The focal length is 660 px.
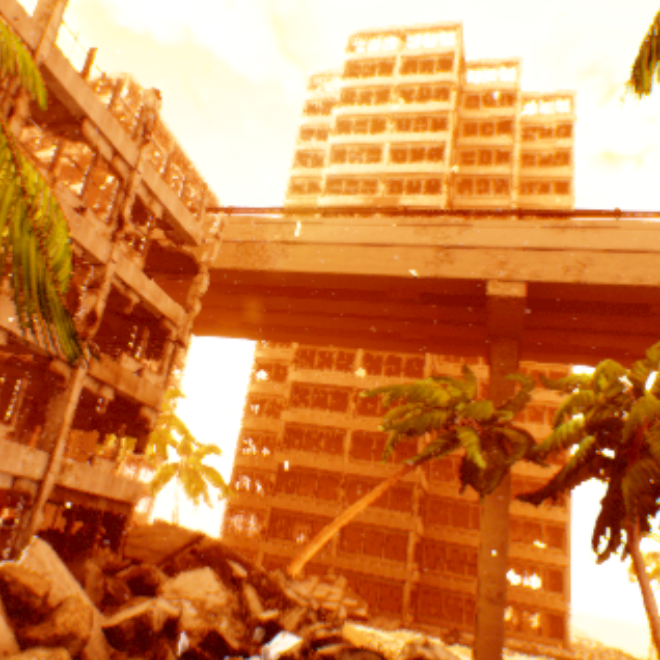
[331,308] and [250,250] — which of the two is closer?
[250,250]

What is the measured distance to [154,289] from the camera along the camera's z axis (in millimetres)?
21037

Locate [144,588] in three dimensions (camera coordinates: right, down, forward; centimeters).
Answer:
(-525, 714, 1858)

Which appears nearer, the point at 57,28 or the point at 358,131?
the point at 57,28

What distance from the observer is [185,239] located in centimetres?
2357

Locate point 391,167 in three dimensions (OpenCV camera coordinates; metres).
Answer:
(4.78, -13.45, 54.05)

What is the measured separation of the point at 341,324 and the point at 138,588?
23.1 m

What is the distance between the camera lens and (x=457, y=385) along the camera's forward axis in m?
24.9

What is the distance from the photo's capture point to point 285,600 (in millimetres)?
18562

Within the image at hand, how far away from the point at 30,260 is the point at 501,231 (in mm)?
28243

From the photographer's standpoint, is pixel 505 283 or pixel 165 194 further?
pixel 505 283

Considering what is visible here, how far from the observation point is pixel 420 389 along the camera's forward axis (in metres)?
24.2

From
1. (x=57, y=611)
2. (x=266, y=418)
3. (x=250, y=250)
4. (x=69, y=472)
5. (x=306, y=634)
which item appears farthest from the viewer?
(x=266, y=418)

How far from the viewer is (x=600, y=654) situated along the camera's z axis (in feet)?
166

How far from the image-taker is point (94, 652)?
13.4 meters

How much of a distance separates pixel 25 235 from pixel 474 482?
22.2 meters

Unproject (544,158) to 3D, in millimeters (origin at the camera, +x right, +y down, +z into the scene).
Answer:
(20223, -16643, 64985)

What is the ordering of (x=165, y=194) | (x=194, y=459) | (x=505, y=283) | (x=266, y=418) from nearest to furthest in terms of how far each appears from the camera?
(x=165, y=194)
(x=505, y=283)
(x=194, y=459)
(x=266, y=418)

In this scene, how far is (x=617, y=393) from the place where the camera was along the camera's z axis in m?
23.3

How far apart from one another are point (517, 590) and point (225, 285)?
105 feet

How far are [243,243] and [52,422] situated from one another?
732 inches

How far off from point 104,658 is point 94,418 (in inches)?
426

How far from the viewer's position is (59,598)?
13.9 meters
